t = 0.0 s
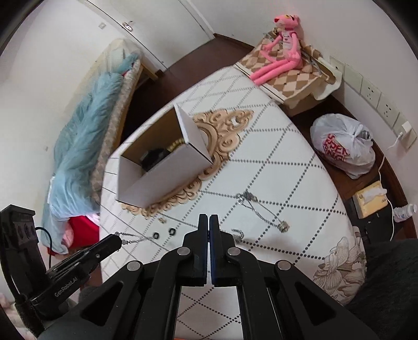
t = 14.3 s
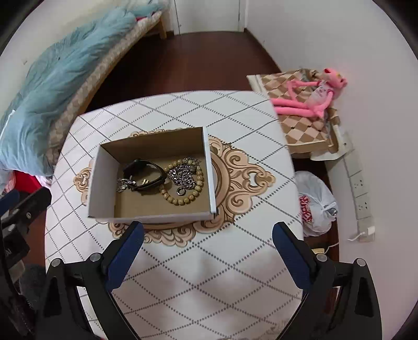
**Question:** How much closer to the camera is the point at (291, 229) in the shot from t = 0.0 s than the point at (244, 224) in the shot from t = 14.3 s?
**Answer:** 64mm

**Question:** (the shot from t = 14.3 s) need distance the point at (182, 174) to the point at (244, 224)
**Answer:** 126mm

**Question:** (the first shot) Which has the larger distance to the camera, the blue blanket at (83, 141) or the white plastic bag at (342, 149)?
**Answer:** the blue blanket

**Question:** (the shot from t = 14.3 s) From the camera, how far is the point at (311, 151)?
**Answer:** 534mm

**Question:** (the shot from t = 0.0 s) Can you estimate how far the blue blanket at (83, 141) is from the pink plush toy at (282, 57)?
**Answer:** 1062mm

